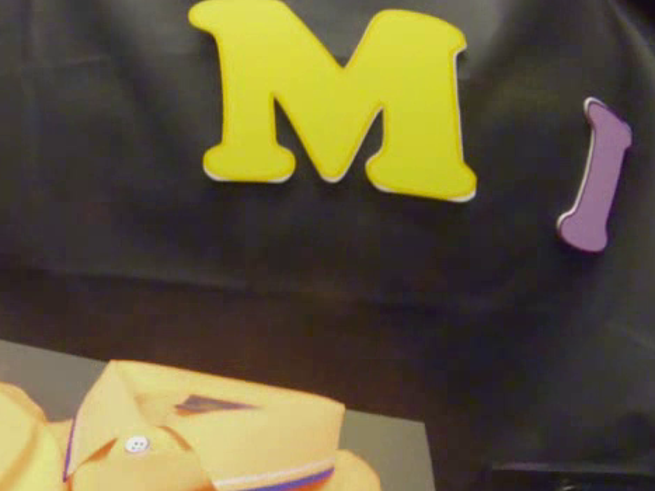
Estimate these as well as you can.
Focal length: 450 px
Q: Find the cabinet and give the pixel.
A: No cabinet visible.
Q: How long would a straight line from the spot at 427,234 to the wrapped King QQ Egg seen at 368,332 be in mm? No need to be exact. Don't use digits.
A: No wrapped King QQ Egg in this image.
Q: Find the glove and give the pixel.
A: Can't see any glove.
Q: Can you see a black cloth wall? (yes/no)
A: Yes.
